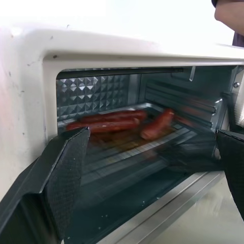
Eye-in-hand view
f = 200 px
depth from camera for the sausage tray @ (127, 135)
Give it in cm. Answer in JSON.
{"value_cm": 34}
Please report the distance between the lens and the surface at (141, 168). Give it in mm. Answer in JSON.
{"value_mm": 259}
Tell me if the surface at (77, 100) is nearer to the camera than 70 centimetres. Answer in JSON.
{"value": true}
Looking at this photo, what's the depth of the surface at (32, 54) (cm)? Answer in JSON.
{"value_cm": 8}
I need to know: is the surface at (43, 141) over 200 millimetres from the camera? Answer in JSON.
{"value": false}
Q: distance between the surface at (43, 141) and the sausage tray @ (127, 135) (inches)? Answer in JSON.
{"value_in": 10}
